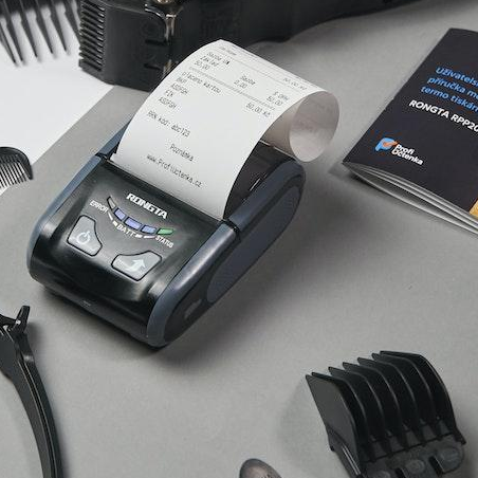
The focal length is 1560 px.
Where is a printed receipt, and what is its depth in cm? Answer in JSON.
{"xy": [222, 124], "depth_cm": 57.8}
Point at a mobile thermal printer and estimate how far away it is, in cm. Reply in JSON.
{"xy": [184, 194], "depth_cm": 58.5}
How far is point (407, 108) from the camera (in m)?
0.669
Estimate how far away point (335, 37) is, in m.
0.705
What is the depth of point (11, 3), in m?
0.701
